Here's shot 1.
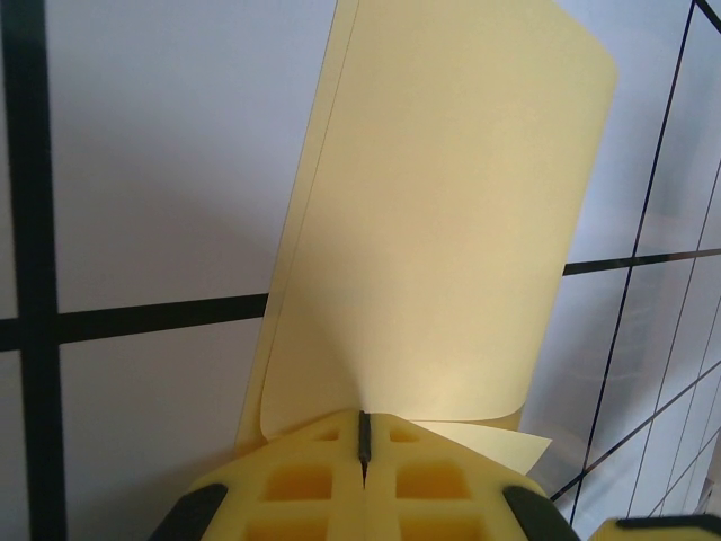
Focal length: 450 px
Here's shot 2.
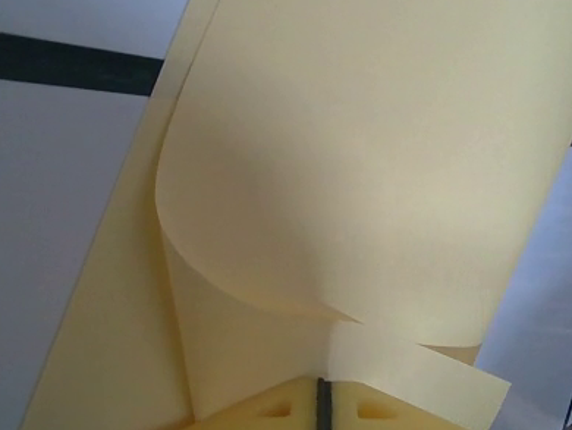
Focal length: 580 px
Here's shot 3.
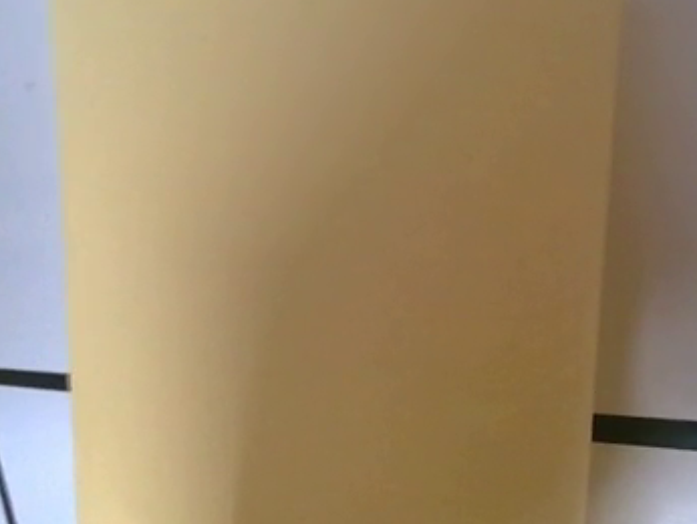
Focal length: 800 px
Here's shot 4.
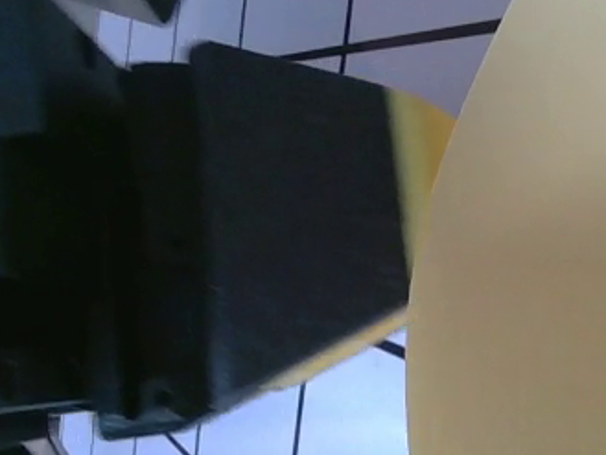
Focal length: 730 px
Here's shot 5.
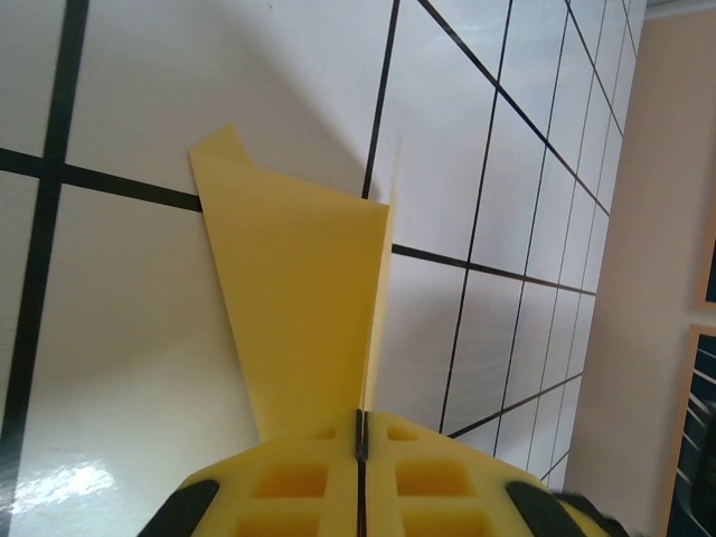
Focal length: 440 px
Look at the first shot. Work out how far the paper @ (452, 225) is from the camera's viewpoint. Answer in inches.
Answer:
4.0 inches
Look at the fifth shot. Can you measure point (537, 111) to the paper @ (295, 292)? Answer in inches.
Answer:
9.5 inches
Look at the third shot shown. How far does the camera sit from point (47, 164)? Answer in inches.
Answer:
6.2 inches
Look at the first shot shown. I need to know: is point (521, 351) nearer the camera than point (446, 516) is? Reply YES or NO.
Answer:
NO
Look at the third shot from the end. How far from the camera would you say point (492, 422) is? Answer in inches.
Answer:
3.5 inches
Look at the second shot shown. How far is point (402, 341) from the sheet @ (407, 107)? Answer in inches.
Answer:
1.8 inches
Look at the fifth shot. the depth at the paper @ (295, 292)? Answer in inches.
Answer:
5.5 inches
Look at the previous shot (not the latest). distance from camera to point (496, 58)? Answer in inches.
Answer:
7.5 inches
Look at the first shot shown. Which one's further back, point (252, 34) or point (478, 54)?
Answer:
point (478, 54)
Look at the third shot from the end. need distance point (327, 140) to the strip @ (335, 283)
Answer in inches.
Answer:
0.6 inches
